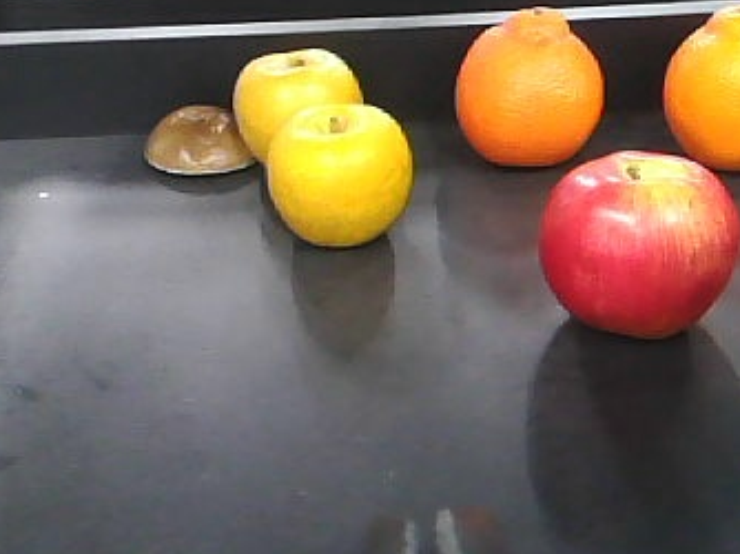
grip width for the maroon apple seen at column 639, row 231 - 9 centimeters
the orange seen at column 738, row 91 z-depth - 64 centimeters
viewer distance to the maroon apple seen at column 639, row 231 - 49 centimeters
